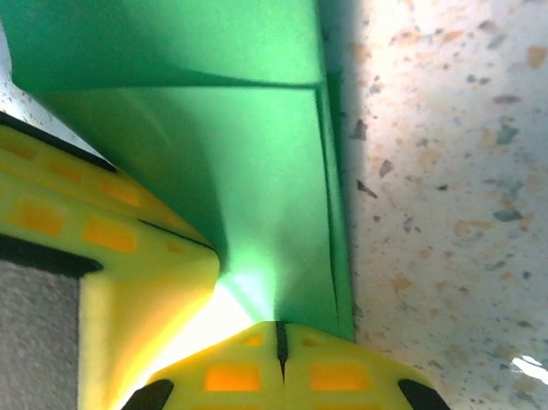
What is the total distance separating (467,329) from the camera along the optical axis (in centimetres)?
6.1

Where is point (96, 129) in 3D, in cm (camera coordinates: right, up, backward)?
(-4.4, 1.9, -8.9)

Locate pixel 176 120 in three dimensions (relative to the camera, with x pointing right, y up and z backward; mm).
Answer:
(-19, 17, -72)

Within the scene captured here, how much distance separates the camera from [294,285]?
7.8cm

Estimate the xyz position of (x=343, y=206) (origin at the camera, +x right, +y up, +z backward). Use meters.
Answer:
(0.013, 0.000, -0.064)

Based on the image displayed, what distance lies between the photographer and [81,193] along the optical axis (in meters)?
0.074

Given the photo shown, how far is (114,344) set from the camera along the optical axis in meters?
0.060

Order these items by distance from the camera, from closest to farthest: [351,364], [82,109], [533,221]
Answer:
1. [533,221]
2. [351,364]
3. [82,109]

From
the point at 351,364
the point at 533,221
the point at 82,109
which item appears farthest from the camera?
the point at 82,109

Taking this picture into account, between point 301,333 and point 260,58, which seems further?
point 301,333

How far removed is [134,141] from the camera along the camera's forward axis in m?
0.083

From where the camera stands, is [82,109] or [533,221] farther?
[82,109]

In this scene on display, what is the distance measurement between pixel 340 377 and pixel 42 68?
10.3 cm

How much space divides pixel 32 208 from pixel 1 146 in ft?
0.079

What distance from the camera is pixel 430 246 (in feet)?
0.191

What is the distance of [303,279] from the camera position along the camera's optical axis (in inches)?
2.97

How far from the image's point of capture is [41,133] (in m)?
0.086

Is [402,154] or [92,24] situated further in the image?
[92,24]

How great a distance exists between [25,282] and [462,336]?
0.070 m

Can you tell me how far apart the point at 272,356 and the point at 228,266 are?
0.085ft

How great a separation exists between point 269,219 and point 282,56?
0.103 ft

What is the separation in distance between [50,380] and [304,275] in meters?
0.048

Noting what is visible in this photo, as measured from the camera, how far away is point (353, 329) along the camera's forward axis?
78mm
